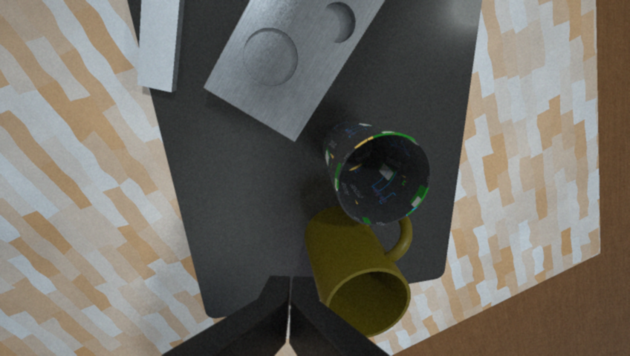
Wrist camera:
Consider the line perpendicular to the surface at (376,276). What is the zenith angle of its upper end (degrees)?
90

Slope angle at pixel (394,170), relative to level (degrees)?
84

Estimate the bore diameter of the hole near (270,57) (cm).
4.1

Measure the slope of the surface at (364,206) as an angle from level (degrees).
84

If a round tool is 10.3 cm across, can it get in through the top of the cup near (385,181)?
No

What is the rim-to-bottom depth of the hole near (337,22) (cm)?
1.1

